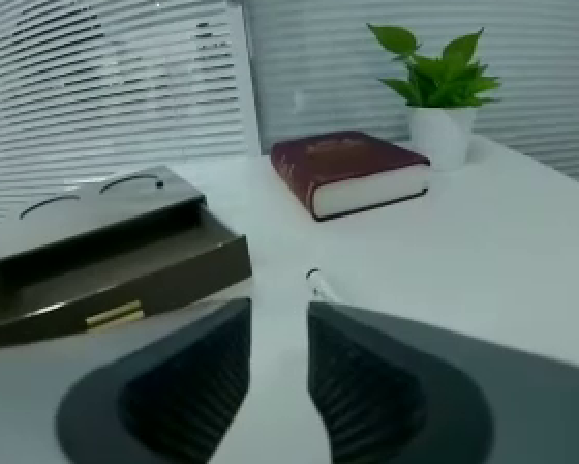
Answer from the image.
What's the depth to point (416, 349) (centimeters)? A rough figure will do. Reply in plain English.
Point (416, 349) appears at a camera distance of 8 centimeters.
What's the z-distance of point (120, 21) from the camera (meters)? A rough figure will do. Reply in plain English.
Relative to the camera, point (120, 21) sits at a depth of 0.50 meters.
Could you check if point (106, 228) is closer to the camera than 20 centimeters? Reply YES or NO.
NO
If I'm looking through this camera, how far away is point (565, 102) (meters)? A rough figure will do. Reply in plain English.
Point (565, 102) lies at roughly 0.53 meters from the camera.
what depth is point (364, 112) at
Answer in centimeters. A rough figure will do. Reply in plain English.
The depth of point (364, 112) is 58 centimeters.
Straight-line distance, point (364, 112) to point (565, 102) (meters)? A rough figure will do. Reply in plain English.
The real-world distance between point (364, 112) and point (565, 102) is approximately 0.49 meters.
